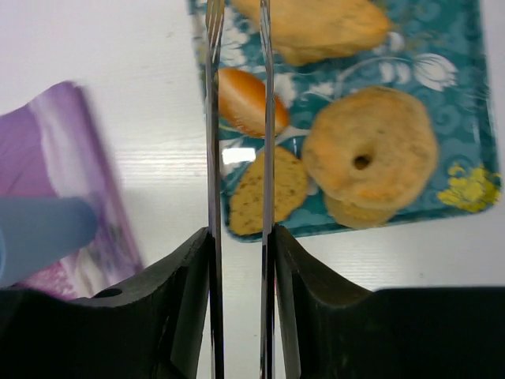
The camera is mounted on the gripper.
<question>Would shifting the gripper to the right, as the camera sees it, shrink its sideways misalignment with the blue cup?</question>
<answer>no</answer>
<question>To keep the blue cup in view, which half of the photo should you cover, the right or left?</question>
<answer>right</answer>
